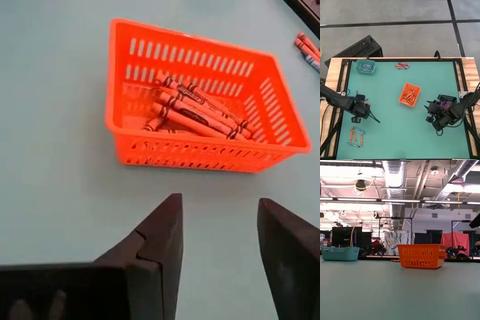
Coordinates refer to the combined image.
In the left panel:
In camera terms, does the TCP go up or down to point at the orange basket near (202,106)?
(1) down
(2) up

(2)

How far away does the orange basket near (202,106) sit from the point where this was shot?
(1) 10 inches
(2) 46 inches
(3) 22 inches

(1)

